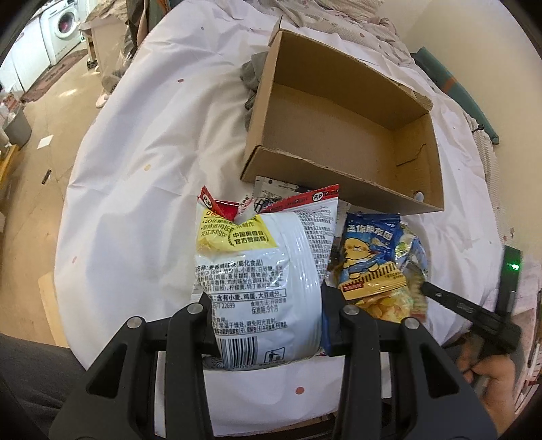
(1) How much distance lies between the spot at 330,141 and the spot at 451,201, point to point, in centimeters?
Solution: I get 36 centimeters.
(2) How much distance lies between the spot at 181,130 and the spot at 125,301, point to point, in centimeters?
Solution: I get 22 centimeters.
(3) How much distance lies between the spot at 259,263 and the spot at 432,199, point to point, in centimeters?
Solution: I get 31 centimeters.
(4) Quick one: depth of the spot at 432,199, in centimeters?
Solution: The depth is 25 centimeters.
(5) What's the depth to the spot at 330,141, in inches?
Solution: Its depth is about 12 inches.
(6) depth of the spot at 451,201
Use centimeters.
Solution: About 36 centimeters from the camera.
